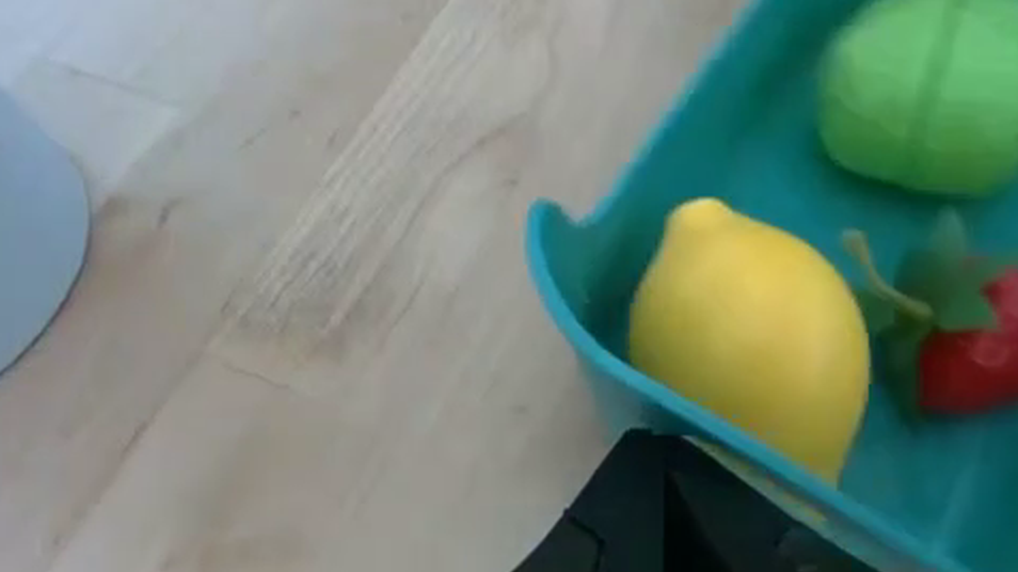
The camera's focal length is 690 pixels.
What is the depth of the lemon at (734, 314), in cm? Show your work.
True size ≈ 4.4 cm
Endpoints: (649, 265), (867, 390)
Apparent size = √((867 − 649)² + (390 − 265)²) = 251 px
Distance from the camera = focal length × true size ÷ apparent size = 690 × 4.4 ÷ 251 = 12.1 cm
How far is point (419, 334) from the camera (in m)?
0.161
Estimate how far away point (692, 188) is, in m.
0.160
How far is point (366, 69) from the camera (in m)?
0.196
